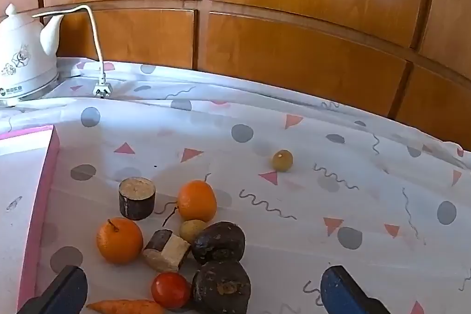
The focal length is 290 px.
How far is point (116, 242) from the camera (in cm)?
21.7
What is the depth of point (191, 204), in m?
0.261
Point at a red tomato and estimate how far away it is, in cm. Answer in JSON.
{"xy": [170, 289], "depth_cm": 20.0}
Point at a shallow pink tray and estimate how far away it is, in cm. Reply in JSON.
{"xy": [45, 192], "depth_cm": 27.1}
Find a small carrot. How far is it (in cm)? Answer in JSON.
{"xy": [131, 313], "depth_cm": 18.6}
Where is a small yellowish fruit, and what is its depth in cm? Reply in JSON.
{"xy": [193, 230], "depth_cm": 24.5}
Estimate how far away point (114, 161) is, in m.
0.337
